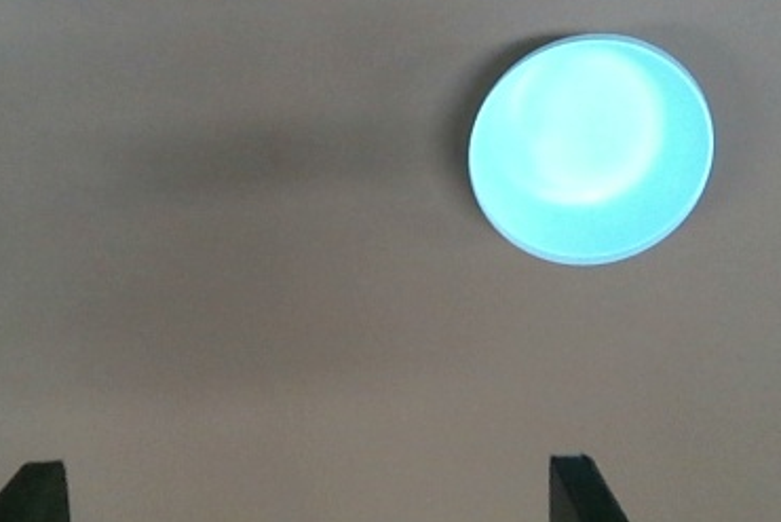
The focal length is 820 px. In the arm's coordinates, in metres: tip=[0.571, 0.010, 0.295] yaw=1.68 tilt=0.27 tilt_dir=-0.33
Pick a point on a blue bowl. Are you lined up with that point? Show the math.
Blue bowl: at (592, 151)
Spot straight below the gripper: (401, 88)
Gap right in the picture ≈ 0.103 m
Gap up in the picture ≈ -0.031 m
Picture right, in the arm's axes = (cos(yaw), sin(yaw)) = (cos(1.68), sin(1.68)) = (-0.109, 0.994)
Picture up, in the arm's axes = (-sin(yaw), cos(yaw)) = (-0.994, -0.109)
Move = gap right × picture right + gap up × picture up = 0.103 × (-0.109, 0.994) + (-0.031) × (-0.994, -0.109) = (0.020, 0.106) m
Target = tip + move = (0.571, 0.010) + (0.020, 0.106) = (0.591, 0.116) m
Length of the move = √(0.020² + 0.106²) = 0.108 m
Lined up (within 0.02 m)? 0.108 ≥ 0.02, so no
